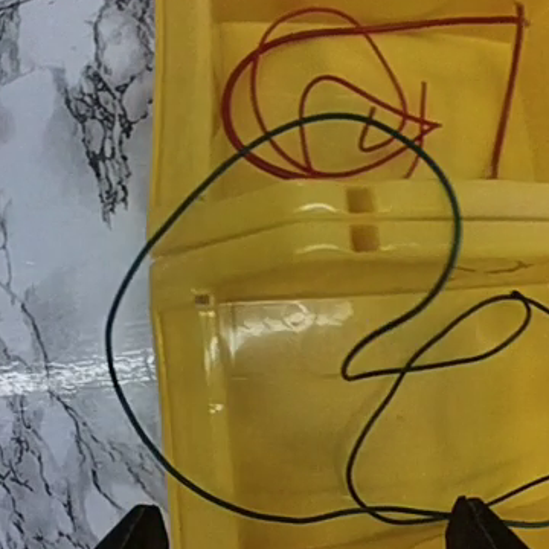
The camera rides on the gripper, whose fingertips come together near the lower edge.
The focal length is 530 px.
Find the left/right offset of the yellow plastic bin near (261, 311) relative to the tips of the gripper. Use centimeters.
1.6 centimeters to the left
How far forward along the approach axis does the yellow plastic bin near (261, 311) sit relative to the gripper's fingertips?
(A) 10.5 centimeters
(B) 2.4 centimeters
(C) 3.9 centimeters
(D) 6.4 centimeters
(A) 10.5 centimeters
